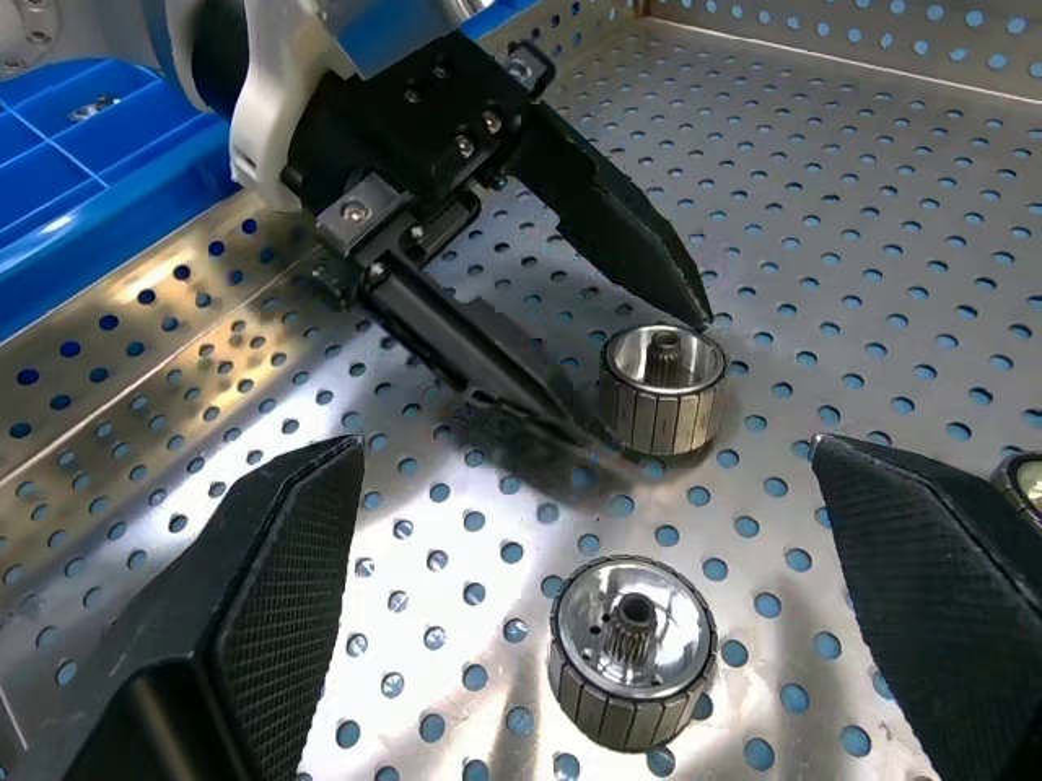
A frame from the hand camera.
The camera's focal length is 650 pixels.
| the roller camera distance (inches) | 5 |
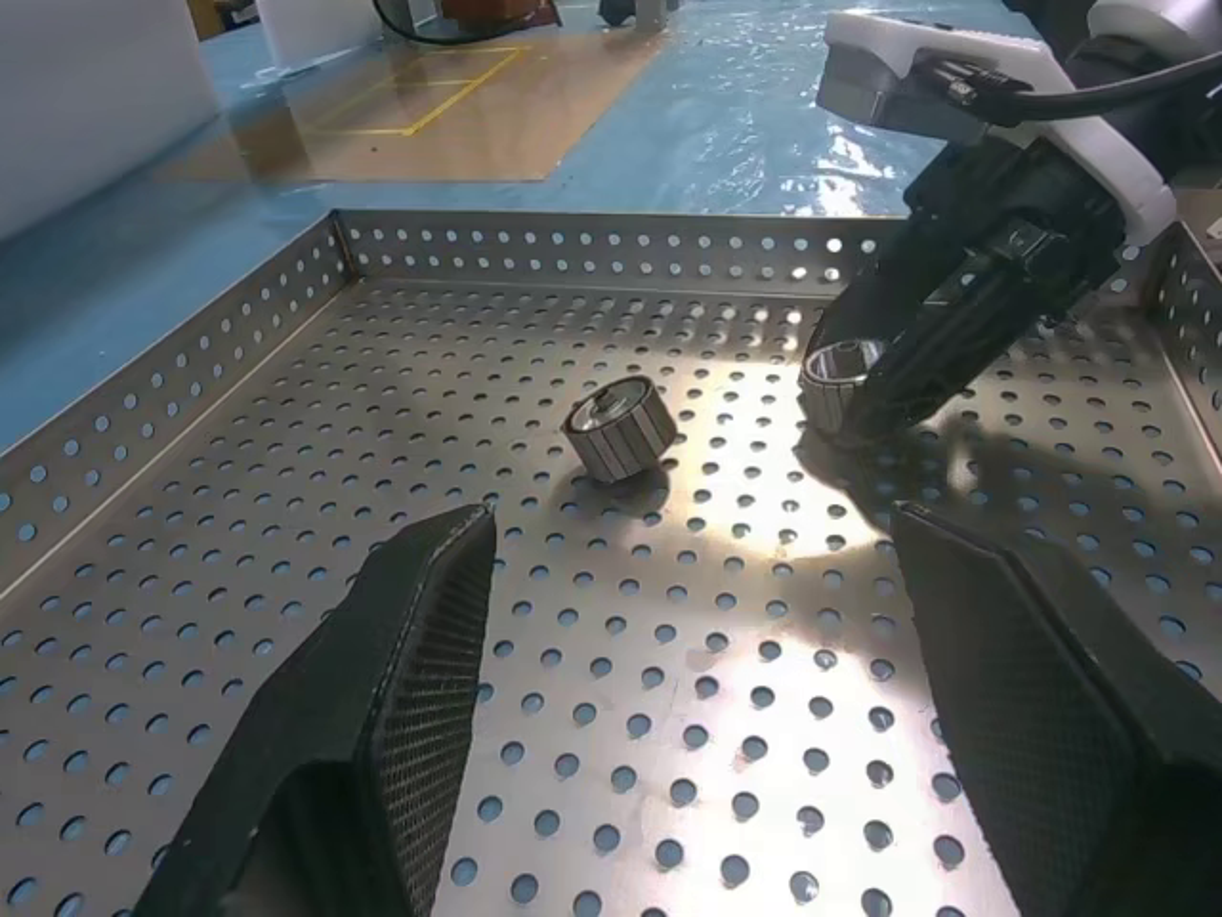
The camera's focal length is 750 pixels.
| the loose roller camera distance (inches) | 10 |
